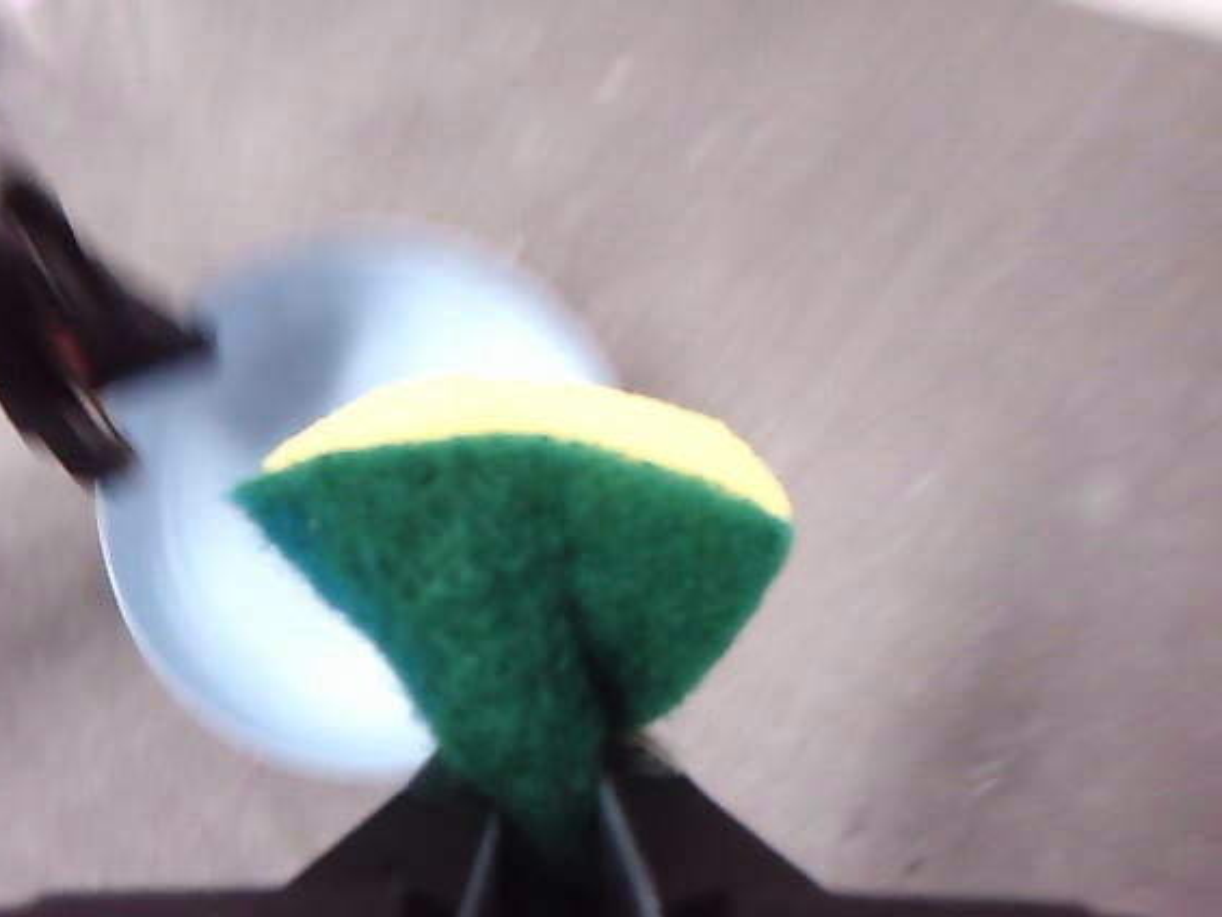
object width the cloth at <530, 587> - 5.2 cm
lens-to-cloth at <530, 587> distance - 10.0 cm
